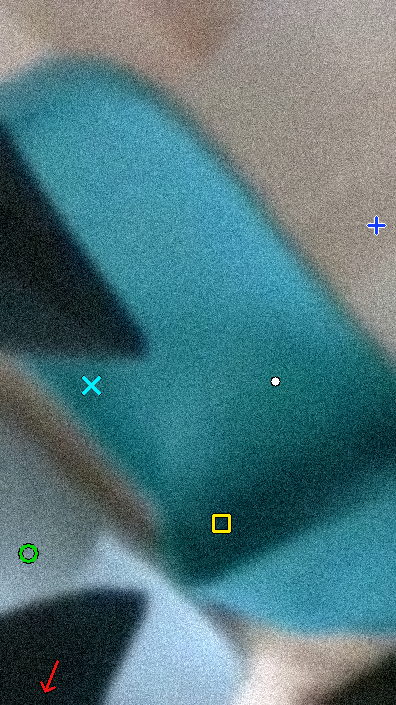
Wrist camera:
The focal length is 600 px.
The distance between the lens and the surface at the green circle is 180 millimeters.
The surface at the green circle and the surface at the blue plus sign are 152 millimeters apart.
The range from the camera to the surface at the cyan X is 188 millimeters.
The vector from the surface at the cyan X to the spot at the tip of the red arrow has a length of 124 millimeters.
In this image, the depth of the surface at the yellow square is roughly 211 millimeters.
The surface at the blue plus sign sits 201 millimeters from the camera.
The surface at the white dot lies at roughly 196 millimeters from the camera.
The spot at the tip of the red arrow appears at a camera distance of 68 millimeters.
